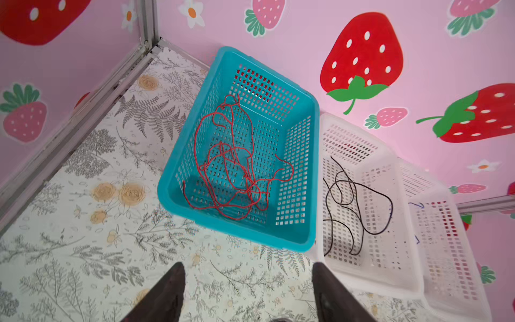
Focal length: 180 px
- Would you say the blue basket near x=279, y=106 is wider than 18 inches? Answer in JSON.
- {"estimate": false}
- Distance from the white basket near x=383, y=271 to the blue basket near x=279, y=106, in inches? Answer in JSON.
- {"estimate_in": 17.5}
